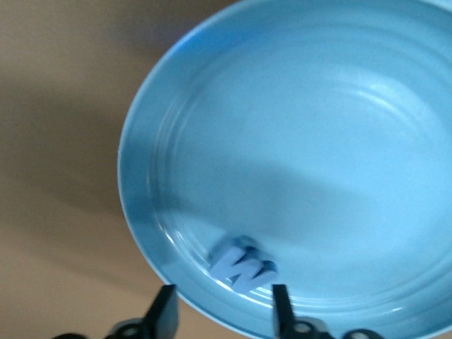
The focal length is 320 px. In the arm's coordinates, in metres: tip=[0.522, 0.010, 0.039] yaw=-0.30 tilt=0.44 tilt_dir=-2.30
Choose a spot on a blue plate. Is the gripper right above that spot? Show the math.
Blue plate: pixel (324, 123)
Spot straight below the gripper: (236, 257)
Gap right in the picture ≈ 0.042 m
Gap up in the picture ≈ 0.083 m
Picture right, in the arm's axes = (cos(yaw), sin(yaw)) = (cos(-0.30), sin(-0.30)) = (0.955, -0.296)
Picture up, in the arm's axes = (-sin(yaw), cos(yaw)) = (0.296, 0.955)
Move = gap right · picture right + gap up · picture up = 0.042 · (0.955, -0.296) + 0.083 · (0.296, 0.955) = (0.065, 0.067) m
Goal = tip + move = (0.522, 0.010) + (0.065, 0.067) = (0.587, 0.077) m
Distance to move = √(0.065² + 0.067²) = 0.093 m
Lined up (within 0.02 m)? 0.093 ≥ 0.02, so no
